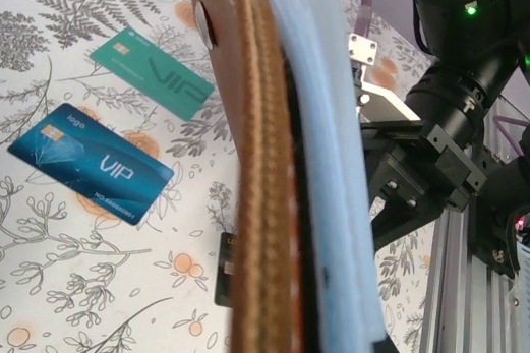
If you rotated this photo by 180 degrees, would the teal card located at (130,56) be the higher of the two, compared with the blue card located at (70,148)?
No
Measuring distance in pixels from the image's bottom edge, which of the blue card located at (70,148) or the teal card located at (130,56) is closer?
The blue card
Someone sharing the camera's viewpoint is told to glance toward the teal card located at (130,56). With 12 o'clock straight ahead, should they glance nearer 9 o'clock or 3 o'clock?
9 o'clock
